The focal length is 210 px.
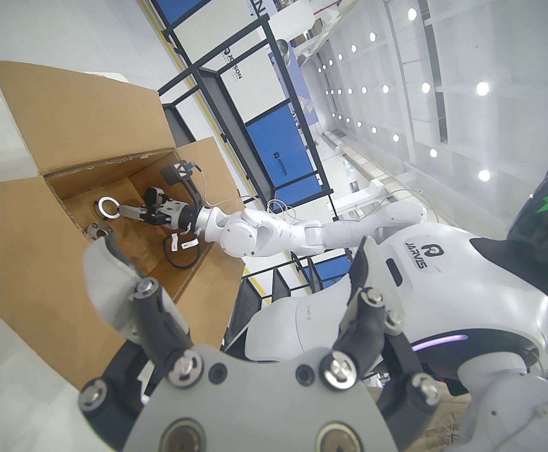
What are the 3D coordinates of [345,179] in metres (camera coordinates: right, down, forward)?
(2.553, -1.533, 6.218)

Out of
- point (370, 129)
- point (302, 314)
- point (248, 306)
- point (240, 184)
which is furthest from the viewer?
point (370, 129)

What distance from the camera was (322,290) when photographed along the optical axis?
57.3cm

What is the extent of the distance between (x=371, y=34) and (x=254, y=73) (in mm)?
3916

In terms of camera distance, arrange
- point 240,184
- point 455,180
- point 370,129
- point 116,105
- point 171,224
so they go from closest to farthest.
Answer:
point 116,105 < point 171,224 < point 240,184 < point 455,180 < point 370,129

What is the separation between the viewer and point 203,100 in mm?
2667

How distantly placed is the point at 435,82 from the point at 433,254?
5564 millimetres

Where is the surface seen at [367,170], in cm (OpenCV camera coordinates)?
(315.7, -177.1, 600.5)

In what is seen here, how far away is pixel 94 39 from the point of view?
1.315 m

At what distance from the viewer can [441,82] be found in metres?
3.683

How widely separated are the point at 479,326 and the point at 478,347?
0.033 meters

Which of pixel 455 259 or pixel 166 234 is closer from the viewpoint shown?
pixel 455 259

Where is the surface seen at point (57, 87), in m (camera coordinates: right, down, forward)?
(-0.243, -0.170, 0.219)

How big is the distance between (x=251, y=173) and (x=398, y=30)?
5447 millimetres

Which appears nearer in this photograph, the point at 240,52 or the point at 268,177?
the point at 268,177

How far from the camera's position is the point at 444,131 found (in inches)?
163.71

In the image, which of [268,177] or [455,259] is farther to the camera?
[268,177]

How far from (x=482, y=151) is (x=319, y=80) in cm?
455.2

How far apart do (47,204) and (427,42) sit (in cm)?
591.1

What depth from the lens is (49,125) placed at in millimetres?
208

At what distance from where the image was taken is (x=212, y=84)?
38.59 inches

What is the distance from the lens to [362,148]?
247.41 inches

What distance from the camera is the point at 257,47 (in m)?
1.046
